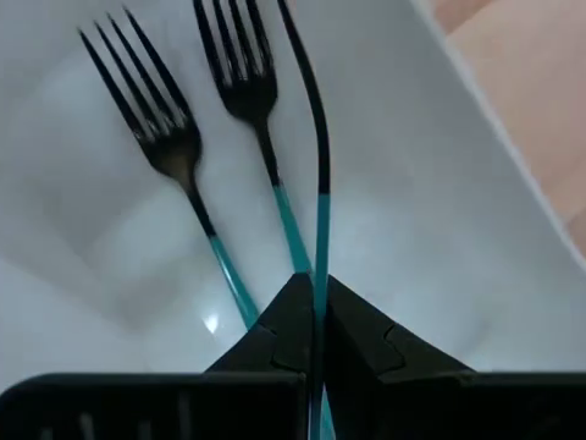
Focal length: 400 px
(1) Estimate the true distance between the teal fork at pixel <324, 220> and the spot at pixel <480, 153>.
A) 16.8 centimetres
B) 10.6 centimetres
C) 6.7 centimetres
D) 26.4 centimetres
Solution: C)
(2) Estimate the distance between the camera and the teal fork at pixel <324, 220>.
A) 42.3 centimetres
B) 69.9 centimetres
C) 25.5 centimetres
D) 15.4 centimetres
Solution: D)
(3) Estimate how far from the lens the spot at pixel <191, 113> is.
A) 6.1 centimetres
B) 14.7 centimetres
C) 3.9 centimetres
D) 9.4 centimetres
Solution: B)
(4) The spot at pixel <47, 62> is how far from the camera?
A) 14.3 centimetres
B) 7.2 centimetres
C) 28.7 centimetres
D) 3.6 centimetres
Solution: A)
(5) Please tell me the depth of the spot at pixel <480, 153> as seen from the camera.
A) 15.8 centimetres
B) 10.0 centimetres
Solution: A)
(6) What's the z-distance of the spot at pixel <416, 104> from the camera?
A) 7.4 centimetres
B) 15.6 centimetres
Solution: B)
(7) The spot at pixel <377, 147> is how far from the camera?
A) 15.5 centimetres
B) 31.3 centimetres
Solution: A)
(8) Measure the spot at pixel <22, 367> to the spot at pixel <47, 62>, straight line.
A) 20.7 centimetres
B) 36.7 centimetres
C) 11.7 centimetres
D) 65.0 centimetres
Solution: C)
